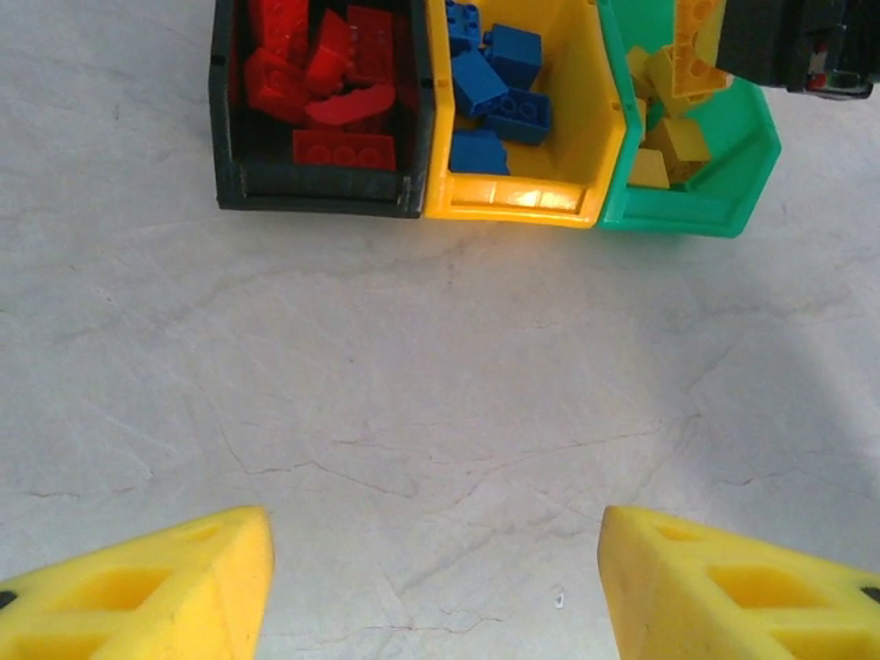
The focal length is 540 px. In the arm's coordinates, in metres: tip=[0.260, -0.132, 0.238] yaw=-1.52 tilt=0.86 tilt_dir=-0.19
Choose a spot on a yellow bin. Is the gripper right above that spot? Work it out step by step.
Yellow bin: pixel (509, 200)
Going straight down, the gripper lands at: (323, 540)
Error right in the image: about 0.099 m
Error up in the image: about 0.202 m
Image right, in the arm's axes = (cos(yaw), sin(yaw)) = (cos(-1.52), sin(-1.52)) = (0.051, -0.999)
Image up, in the arm's axes = (-sin(yaw), cos(yaw)) = (0.999, 0.051)
Move = error right * image right + error up * image up = 0.099 * (0.051, -0.999) + 0.202 * (0.999, 0.051) = (0.207, -0.089) m
New position = tip + move = (0.260, -0.132) + (0.207, -0.089) = (0.467, -0.221) m
Length of the move = sqrt(0.207^2 + (-0.089)^2) = 0.225 m
Lined up (within 0.02 m)? 0.225 >= 0.02, so no
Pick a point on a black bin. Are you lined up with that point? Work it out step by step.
Black bin: pixel (318, 186)
Going straight down, the gripper lands at: (323, 540)
Error right in the image: about -0.020 m
Error up in the image: about 0.194 m
Image right, in the arm's axes = (cos(yaw), sin(yaw)) = (cos(-1.52), sin(-1.52)) = (0.051, -0.999)
Image up, in the arm's axes = (-sin(yaw), cos(yaw)) = (0.999, 0.051)
Move = error right * image right + error up * image up = -0.020 * (0.051, -0.999) + 0.194 * (0.999, 0.051) = (0.193, 0.030) m
New position = tip + move = (0.260, -0.132) + (0.193, 0.030) = (0.453, -0.102) m
Length of the move = sqrt(0.193^2 + 0.030^2) = 0.195 m
Lined up (within 0.02 m)? 0.195 >= 0.02, so no
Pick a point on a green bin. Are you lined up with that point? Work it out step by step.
Green bin: pixel (681, 206)
Going straight down, the gripper lands at: (323, 540)
Error right in the image: about 0.227 m
Error up in the image: about 0.216 m
Image right, in the arm's axes = (cos(yaw), sin(yaw)) = (cos(-1.52), sin(-1.52)) = (0.051, -0.999)
Image up, in the arm's axes = (-sin(yaw), cos(yaw)) = (0.999, 0.051)
Move = error right * image right + error up * image up = 0.227 * (0.051, -0.999) + 0.216 * (0.999, 0.051) = (0.227, -0.216) m
New position = tip + move = (0.260, -0.132) + (0.227, -0.216) = (0.487, -0.348) m
Length of the move = sqrt(0.227^2 + (-0.216)^2) = 0.313 m
Lined up (within 0.02 m)? 0.313 >= 0.02, so no
